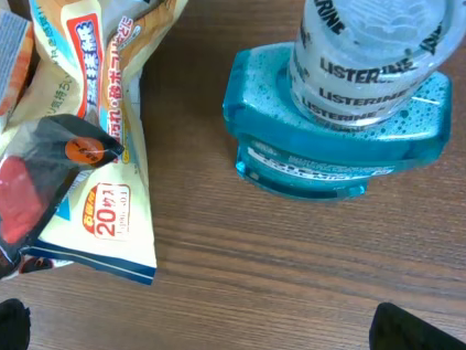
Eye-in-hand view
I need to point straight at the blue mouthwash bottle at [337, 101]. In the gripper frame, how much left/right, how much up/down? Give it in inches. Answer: It's 1.3 in right and 2.2 in up.
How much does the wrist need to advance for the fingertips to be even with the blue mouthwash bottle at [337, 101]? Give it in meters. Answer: 0.011 m.
